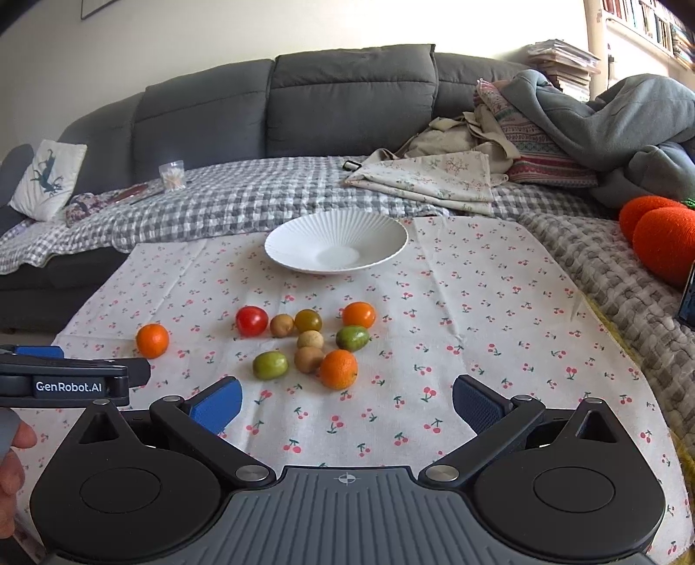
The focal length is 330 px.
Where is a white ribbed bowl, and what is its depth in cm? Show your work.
Pixel: (334, 242)
Endpoints: (267, 253), (406, 230)
Apparent span = √((406 − 267)² + (253 − 230)²) = 141 px
Physical span ≈ 21.1 cm
Depth = focal length × physical span ÷ apparent span = 330 × 21.1 ÷ 141 = 49.4 cm
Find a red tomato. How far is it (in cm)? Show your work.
Pixel: (252, 318)
Endpoints: (251, 306), (251, 336)
Apparent span = 336 − 306 = 30 px
Physical span ≈ 3.4 cm
Depth = focal length × physical span ÷ apparent span = 330 × 3.4 ÷ 30 = 37.4 cm
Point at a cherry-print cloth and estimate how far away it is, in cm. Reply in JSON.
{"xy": [474, 297], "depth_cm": 40.0}
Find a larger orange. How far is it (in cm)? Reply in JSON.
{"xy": [153, 336], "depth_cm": 32.5}
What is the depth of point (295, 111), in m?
0.957
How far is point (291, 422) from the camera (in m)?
0.261
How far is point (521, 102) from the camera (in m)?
0.615
